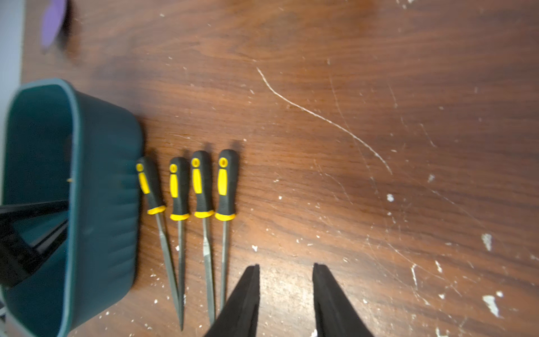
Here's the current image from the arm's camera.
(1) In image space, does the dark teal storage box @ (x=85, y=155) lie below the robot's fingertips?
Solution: No.
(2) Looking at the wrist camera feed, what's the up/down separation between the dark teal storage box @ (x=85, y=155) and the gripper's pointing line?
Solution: 0.8 inches up.
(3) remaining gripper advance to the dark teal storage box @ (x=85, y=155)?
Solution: About 3.9 inches.
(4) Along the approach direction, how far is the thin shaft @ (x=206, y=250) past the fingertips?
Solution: About 3.0 inches.
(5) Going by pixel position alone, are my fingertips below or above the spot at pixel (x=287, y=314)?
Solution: Above.
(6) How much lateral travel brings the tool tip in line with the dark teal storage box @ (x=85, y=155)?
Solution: 7.2 inches to the left.
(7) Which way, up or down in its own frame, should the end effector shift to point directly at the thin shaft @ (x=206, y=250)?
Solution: Down.
